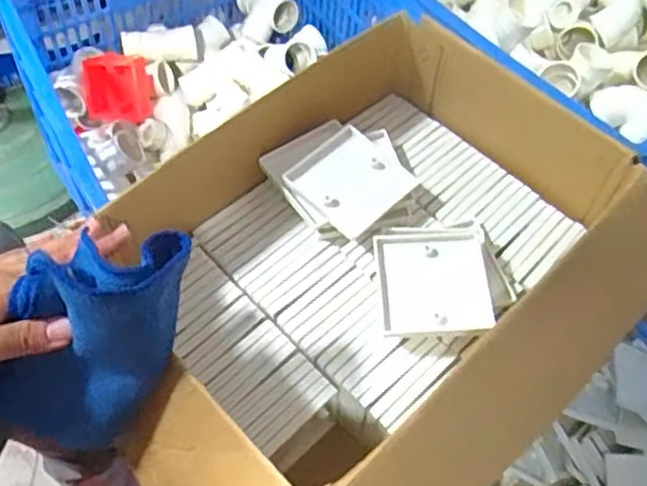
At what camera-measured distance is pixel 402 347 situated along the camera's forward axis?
0.524 m

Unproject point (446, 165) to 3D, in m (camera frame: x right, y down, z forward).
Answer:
(0.114, -0.072, 0.617)

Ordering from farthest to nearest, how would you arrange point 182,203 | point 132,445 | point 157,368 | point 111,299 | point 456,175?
point 456,175, point 182,203, point 132,445, point 157,368, point 111,299

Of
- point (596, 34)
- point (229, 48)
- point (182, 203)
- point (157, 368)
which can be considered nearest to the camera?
point (157, 368)

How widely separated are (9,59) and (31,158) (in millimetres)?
249

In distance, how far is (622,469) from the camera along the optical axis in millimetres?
692

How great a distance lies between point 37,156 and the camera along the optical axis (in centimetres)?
112.1

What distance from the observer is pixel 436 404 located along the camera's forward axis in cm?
40.9

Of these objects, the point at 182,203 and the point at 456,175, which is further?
the point at 456,175

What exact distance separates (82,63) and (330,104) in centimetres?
53.9

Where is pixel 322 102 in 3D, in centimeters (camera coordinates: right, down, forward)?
(-0.1, -12.5, 59.2)

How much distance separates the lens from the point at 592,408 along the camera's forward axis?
730 mm

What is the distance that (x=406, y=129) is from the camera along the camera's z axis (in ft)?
2.096

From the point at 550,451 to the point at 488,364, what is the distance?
371mm

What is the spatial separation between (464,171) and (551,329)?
20.7cm

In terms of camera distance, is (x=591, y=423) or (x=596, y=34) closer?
(x=591, y=423)

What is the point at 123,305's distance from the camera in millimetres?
375

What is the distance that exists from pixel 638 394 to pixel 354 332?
38.9 centimetres

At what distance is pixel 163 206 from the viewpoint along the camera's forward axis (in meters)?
0.526

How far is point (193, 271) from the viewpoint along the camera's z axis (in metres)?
0.562

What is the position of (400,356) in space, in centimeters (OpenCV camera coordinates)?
(6.0, 8.9, 52.2)

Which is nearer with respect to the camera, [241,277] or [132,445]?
[132,445]

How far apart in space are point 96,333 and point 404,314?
0.737ft
